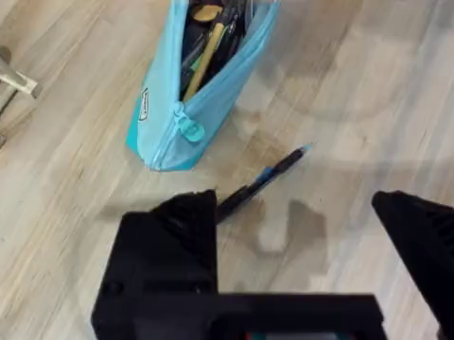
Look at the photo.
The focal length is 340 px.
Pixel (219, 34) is 4.3 centimetres above the work surface.
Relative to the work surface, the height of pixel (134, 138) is 2.6 centimetres.
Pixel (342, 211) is 0.0 centimetres above the work surface.
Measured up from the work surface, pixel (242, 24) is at 3.3 centimetres.
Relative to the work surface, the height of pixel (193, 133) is 7.8 centimetres.
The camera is 37.8 centimetres above the work surface.
